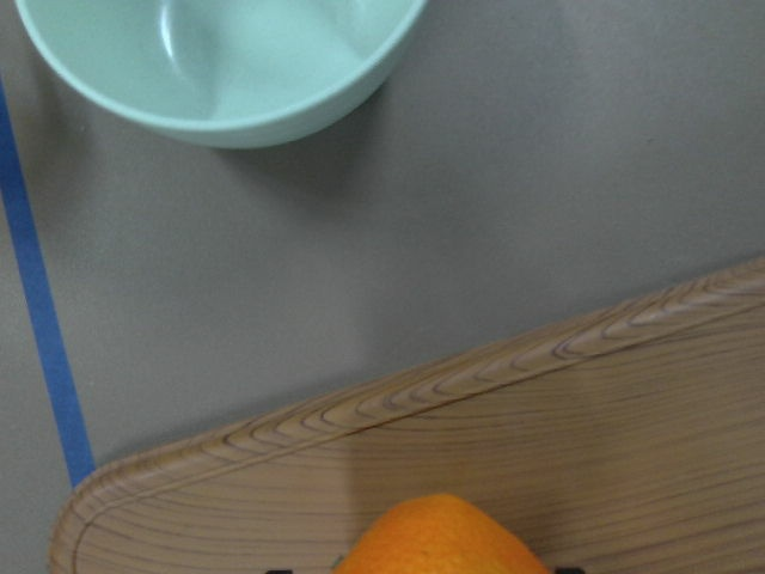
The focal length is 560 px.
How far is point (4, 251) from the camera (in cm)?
21.4
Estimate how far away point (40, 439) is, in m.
0.202
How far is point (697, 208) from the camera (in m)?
0.201
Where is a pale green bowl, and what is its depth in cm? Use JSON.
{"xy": [208, 72], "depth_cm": 21.4}
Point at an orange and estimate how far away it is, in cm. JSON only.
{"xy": [436, 532], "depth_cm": 15.6}
